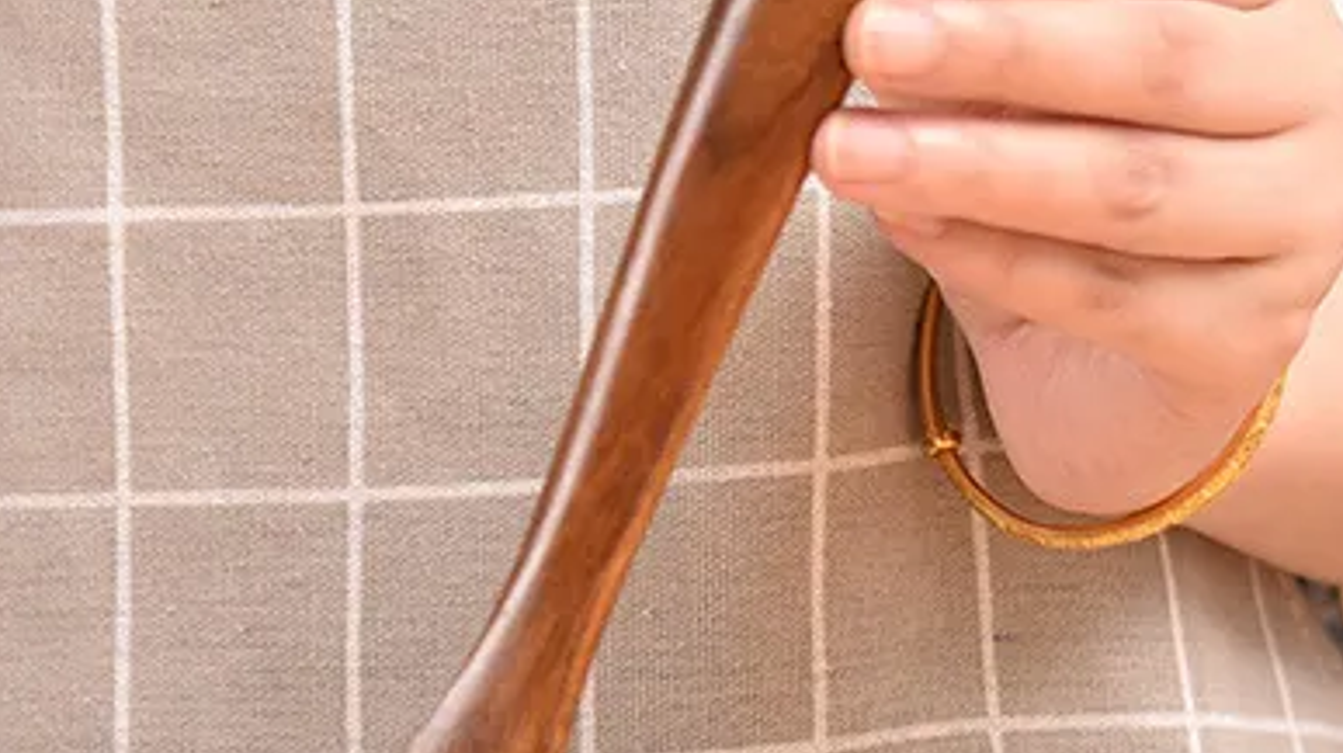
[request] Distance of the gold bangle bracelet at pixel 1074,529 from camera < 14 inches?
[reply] No.
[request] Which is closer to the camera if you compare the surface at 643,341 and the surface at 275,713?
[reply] The surface at 643,341 is in front.
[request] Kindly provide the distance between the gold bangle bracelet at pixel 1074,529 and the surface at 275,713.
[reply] They're about 5.0 inches apart.
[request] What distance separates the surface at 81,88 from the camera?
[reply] It's 34.1 inches away.
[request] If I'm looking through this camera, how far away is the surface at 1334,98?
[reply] The surface at 1334,98 sits about 29.7 inches away.
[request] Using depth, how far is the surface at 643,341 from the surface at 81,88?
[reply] It comes to 6.7 inches.
